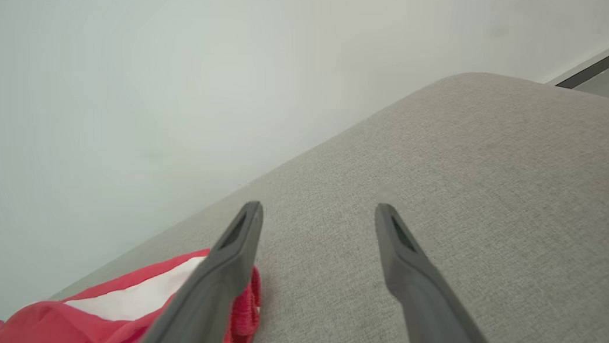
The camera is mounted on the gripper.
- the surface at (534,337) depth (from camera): 0.141 m
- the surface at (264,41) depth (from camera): 0.595 m
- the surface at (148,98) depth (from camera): 0.620 m
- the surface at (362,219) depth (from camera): 0.257 m
